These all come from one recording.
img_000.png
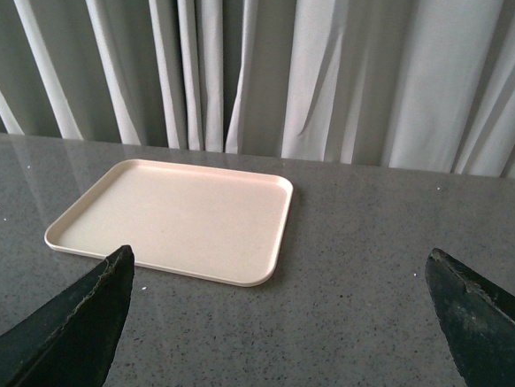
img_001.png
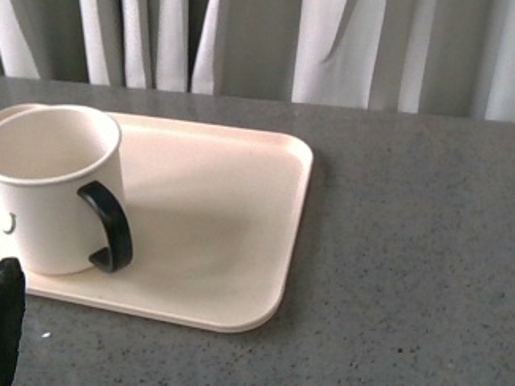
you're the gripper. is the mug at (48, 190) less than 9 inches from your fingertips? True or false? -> False.
